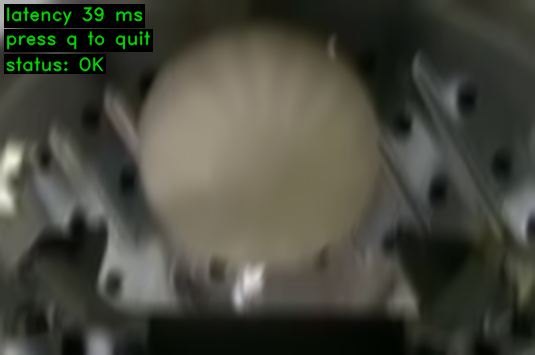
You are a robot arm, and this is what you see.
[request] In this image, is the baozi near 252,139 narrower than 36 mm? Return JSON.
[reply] {"answer": false}
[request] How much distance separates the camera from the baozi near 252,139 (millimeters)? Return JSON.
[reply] {"answer_mm": 215}
